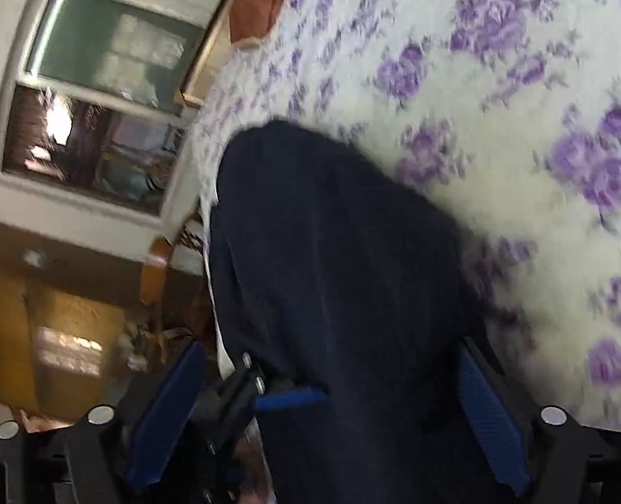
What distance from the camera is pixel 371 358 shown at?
0.485ft

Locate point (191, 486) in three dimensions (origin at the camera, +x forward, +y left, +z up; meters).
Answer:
(0.217, 0.089, -0.171)

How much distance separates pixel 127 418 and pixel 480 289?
13.9cm

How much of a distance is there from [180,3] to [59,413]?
7.651ft

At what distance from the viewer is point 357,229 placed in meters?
0.175

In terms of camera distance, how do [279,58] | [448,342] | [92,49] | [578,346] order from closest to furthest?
[578,346] → [448,342] → [279,58] → [92,49]

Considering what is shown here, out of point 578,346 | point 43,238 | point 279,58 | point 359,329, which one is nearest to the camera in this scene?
point 578,346

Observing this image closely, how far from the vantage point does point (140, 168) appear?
6.074 ft

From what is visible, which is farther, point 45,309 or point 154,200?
point 154,200

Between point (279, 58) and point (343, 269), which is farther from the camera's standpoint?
point (279, 58)

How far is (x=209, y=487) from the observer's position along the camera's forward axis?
0.709 ft

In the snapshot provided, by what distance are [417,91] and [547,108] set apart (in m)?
0.096

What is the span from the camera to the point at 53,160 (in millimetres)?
1610

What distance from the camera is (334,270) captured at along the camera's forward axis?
0.174 m

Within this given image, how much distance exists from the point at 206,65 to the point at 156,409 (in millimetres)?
1761

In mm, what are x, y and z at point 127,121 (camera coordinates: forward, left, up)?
(1678, 982, 689)

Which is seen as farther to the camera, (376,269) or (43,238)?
(43,238)

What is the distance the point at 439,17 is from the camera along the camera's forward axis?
7.77 inches

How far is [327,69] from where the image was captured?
324 millimetres

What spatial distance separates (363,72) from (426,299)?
196 mm

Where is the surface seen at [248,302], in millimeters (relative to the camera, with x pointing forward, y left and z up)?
(268, 47, -37)

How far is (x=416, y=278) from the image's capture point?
14.3cm

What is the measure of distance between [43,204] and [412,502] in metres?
2.140
